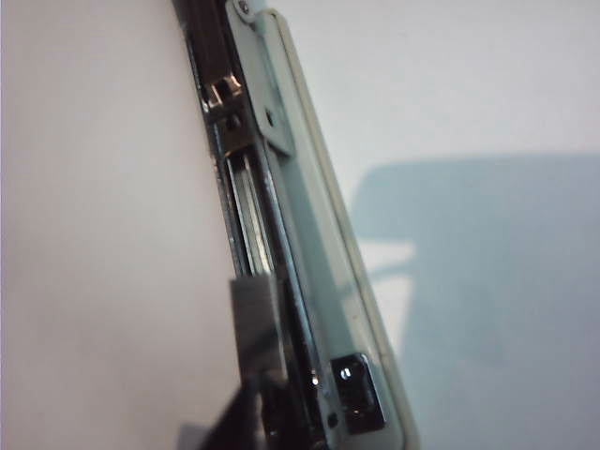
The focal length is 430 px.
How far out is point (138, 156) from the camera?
0.178 meters

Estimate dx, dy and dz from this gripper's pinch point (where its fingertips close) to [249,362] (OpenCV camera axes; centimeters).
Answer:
(-0.4, -0.4, 0.7)

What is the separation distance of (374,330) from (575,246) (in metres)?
0.058

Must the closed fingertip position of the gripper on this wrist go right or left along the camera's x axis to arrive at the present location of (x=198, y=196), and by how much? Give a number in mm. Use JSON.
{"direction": "left", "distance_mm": 32}

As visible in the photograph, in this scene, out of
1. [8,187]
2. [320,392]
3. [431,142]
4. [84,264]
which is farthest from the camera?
[8,187]

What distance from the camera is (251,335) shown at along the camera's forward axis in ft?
0.344

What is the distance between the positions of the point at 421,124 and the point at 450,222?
0.032 meters

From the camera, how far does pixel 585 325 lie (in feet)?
0.361

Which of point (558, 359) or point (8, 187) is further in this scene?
point (8, 187)

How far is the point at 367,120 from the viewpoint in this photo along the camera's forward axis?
0.140m

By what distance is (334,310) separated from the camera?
124mm

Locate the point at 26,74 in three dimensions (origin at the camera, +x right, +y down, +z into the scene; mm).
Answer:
(-140, -75, 214)

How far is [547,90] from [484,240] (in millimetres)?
46

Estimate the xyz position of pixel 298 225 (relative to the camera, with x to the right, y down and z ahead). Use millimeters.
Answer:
(-2, 1, 131)

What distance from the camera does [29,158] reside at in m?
0.205

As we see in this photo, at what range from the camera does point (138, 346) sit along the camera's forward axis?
165 millimetres

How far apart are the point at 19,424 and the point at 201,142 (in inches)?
5.80

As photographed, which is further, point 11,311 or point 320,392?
point 11,311

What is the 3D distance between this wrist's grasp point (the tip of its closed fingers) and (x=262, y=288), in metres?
0.024

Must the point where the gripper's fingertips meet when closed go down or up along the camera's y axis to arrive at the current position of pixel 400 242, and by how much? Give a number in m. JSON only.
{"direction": "up", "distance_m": 0.031}

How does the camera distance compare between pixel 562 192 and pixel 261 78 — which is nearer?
pixel 562 192

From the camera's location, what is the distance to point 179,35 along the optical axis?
0.582 feet

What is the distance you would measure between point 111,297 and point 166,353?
36 millimetres

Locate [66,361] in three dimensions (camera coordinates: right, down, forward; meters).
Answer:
(-0.100, 0.058, 0.179)

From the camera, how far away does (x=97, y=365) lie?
0.172 meters

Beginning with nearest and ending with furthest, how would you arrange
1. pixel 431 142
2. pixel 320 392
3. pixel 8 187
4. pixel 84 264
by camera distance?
pixel 320 392 → pixel 431 142 → pixel 84 264 → pixel 8 187

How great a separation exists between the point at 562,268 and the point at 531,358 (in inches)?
0.99
